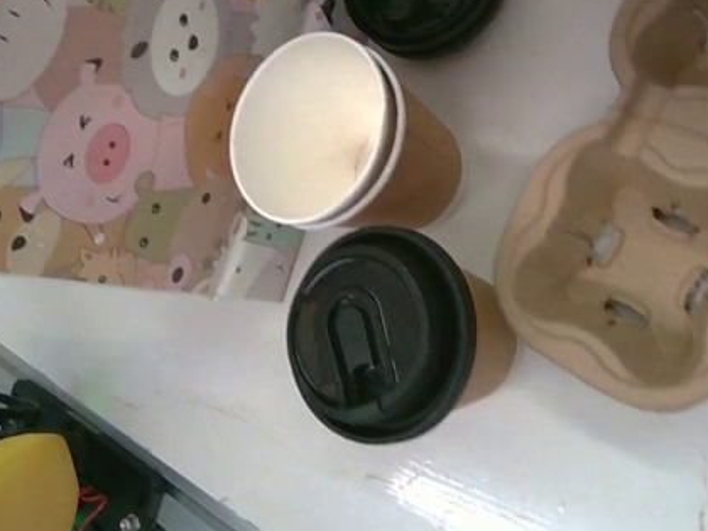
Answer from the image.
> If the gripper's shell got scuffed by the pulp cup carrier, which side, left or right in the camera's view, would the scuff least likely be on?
left
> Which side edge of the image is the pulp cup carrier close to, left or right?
right
